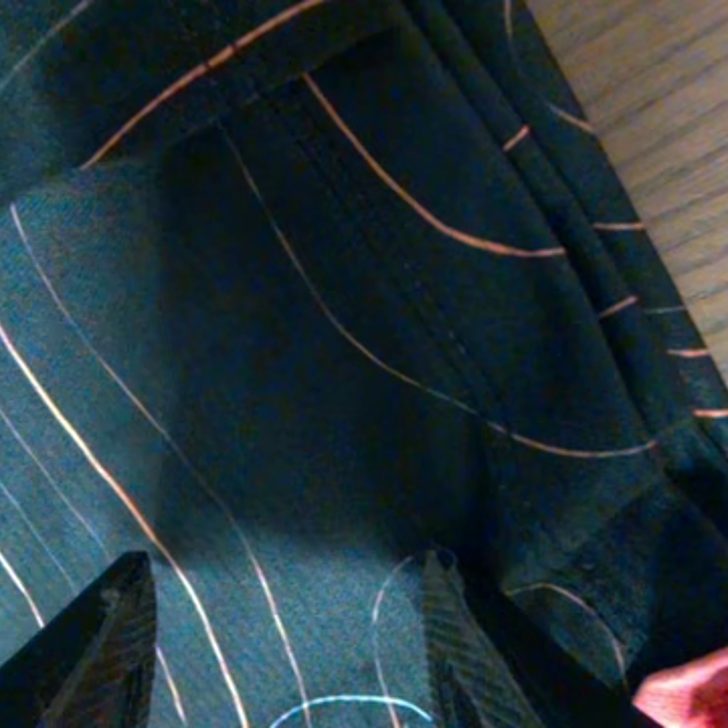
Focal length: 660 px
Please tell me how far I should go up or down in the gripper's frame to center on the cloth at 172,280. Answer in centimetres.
up: 4.3

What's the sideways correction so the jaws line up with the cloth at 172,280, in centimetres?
left: 1.6

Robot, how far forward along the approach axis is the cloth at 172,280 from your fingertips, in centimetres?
1.6

